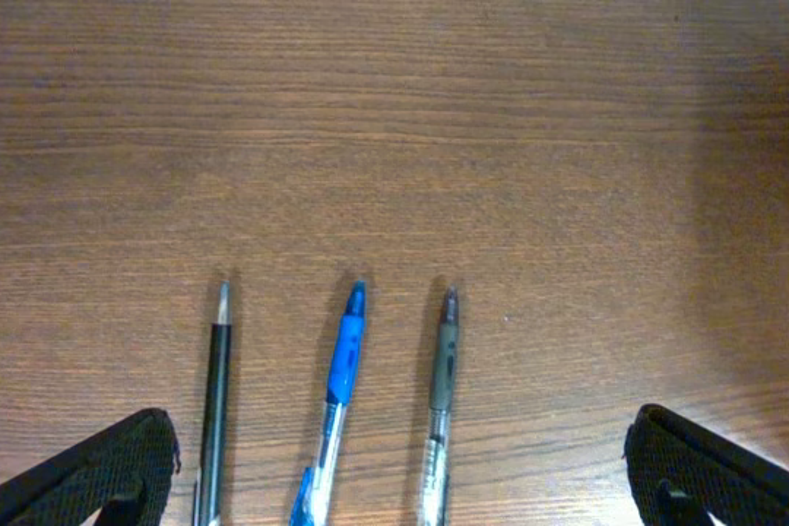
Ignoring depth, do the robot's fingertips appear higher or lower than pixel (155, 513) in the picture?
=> higher
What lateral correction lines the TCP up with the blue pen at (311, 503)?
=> left by 0.04 meters
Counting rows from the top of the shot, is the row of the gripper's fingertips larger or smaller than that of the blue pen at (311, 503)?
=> smaller
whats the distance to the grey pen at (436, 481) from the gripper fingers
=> around 0.14 meters
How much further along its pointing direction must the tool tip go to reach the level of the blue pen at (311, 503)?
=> around 0.08 meters
